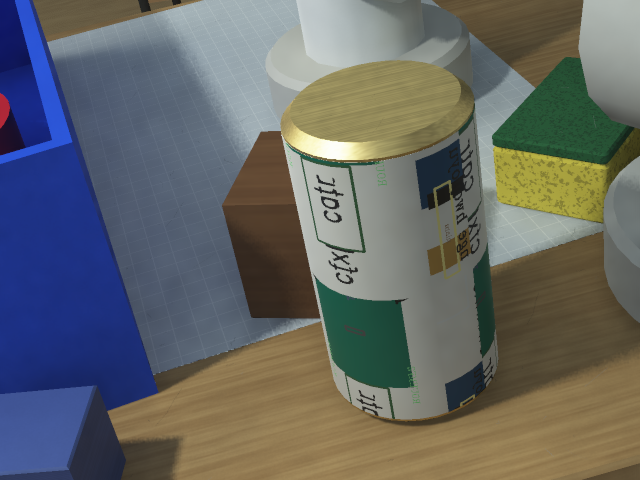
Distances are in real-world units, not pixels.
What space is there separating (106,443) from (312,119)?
0.468 ft

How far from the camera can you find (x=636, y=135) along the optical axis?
479mm

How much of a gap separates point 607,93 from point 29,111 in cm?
41.6

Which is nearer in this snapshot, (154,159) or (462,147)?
(462,147)

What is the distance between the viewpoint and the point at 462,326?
1.210 ft

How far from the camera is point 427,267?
34.8 centimetres

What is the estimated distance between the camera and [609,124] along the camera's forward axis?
18.56 inches

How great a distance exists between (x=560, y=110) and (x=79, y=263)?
23.8 centimetres

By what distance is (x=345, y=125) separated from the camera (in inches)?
13.21

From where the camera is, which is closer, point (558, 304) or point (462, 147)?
point (462, 147)

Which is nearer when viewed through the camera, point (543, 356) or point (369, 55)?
point (543, 356)

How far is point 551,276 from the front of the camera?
450mm

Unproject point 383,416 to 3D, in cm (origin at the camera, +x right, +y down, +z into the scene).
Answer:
(2.4, 6.6, 38.9)

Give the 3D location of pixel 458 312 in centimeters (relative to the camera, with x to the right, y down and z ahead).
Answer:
(4.9, 2.6, 36.5)

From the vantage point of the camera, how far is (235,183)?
0.44 meters

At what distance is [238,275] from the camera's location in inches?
19.28

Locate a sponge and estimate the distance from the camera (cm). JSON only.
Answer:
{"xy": [561, 149], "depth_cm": 46.3}
